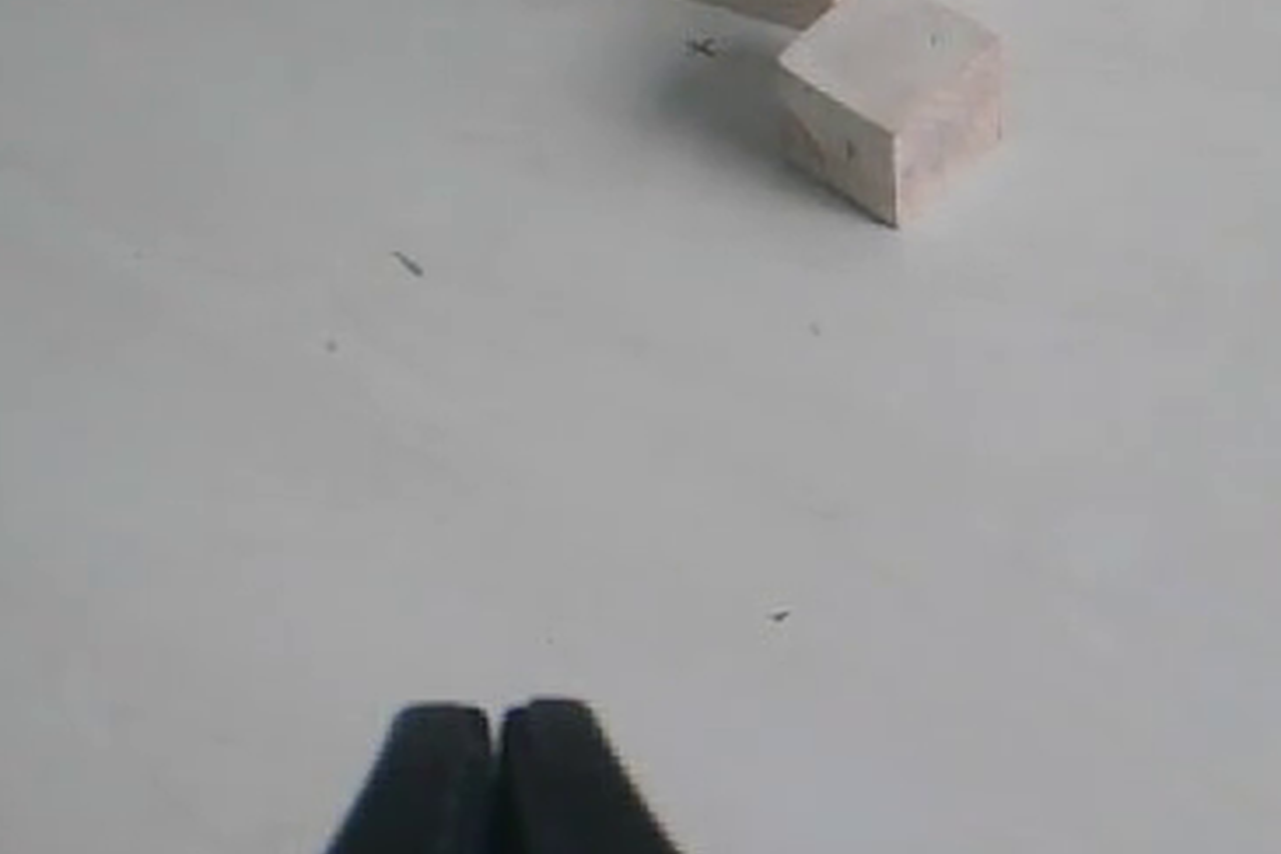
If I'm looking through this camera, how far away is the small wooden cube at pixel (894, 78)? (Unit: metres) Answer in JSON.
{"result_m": 0.421}
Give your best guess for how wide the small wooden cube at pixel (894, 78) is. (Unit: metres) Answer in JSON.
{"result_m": 0.055}
